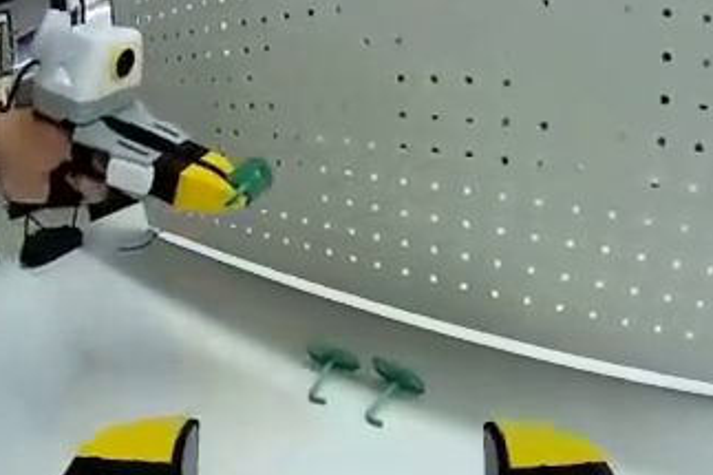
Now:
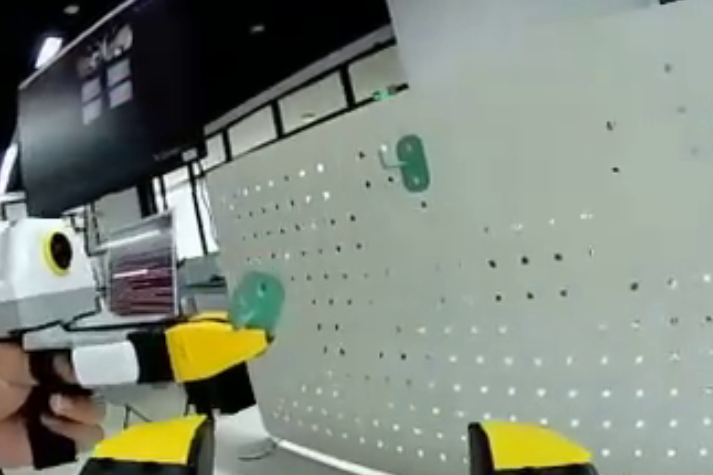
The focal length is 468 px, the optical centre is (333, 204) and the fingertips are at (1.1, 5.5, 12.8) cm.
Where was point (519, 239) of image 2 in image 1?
[430, 56]
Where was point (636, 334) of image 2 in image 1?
[539, 176]
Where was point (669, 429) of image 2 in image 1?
[554, 277]
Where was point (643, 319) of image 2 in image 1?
[548, 162]
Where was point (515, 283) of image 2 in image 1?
[419, 102]
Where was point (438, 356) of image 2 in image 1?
[333, 168]
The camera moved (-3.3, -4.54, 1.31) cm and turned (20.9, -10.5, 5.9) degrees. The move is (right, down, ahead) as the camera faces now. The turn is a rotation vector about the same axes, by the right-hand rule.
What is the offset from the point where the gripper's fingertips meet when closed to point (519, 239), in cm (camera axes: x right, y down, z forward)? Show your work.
Match in image 1: (430, 56)
Lens distortion: too large to triangulate
Depth by eye ≈ 30.9 cm
Right of the camera ≈ 13.0 cm
Down from the camera ≈ 2.4 cm
Offset = (right, down, depth) - fingertips = (13.0, 2.4, 30.9) - (1.1, 5.5, 12.8) = (11.9, -3.1, 18.1) cm
Would closing now pinch that exact spot? no
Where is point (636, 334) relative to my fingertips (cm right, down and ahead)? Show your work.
Match in image 1: (539, 176)
Lens distortion: too large to triangulate
Depth by eye ≈ 25.3 cm
Right of the camera ≈ 20.0 cm
Down from the camera ≈ 8.6 cm
Offset = (right, down, depth) - fingertips = (20.0, 8.6, 25.3) - (1.1, 5.5, 12.8) = (18.9, 3.1, 12.5) cm
Would closing now pinch that exact spot? no
